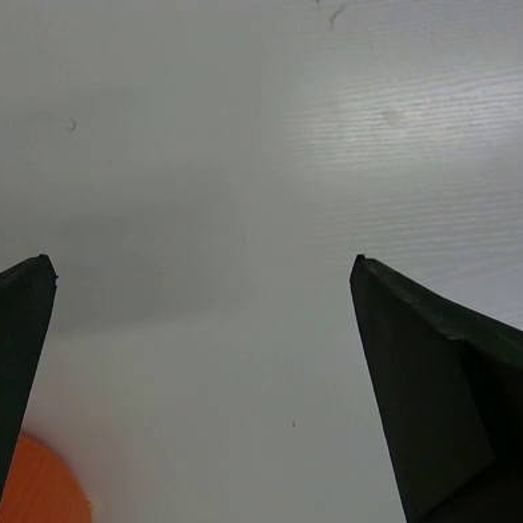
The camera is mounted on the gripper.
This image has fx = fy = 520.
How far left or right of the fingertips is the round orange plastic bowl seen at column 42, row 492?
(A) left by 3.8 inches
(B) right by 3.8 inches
(A)
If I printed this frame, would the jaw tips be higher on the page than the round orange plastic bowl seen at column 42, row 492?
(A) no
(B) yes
(B)
